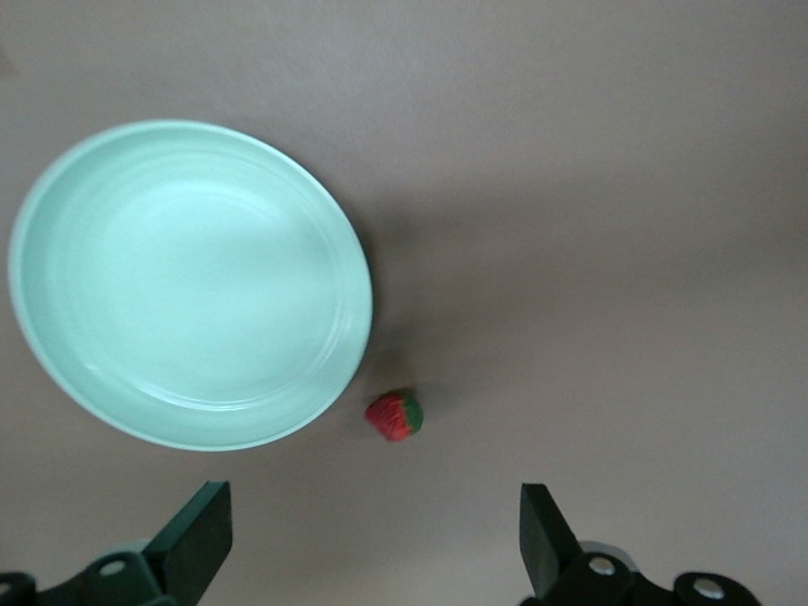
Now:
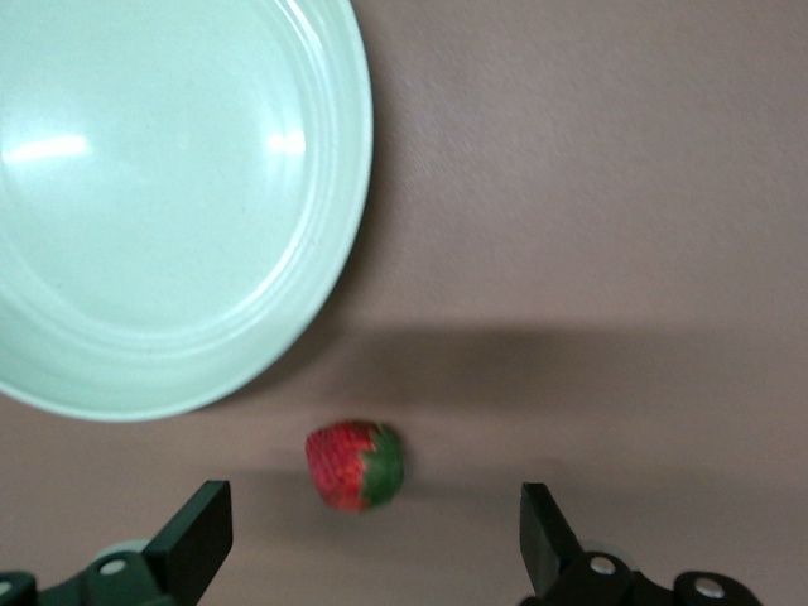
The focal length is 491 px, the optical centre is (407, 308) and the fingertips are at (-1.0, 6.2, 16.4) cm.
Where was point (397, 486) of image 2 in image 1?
[424, 418]
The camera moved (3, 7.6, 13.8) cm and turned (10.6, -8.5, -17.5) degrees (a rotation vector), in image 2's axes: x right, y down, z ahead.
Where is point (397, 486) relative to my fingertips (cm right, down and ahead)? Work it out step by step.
Match in image 1: (424, 418)
Lens distortion: small
With the camera's turn undone = (424, 418) rotated by (-10.6, 8.5, 17.5) degrees = (449, 531)
Shift in x = 449 - 397 = 52 px
Pixels from centre = 449 - 407 = 42 px
Depth = (focal length * move right - pixels from centre * move ahead) / shift = (491 * 3 - 42 * 13.8) / 52 = (1473 - 579.6) / 52 = 893.4 / 52 = 17.2 cm
Right of the camera = (x - centre x) * depth / focal length = (397 - 407) * 17.2 / 491 = -0.4 cm
Down from the camera = (y - centre y) * depth / focal length = (486 - 308) * 17.2 / 491 = 6.2 cm
Offset = (right, down, depth) - fingertips = (-0.4, 6.2, 17.2) - (-1.0, 6.2, 16.4) = (0.6, 0.0, 0.8) cm
Between the fingers? maybe
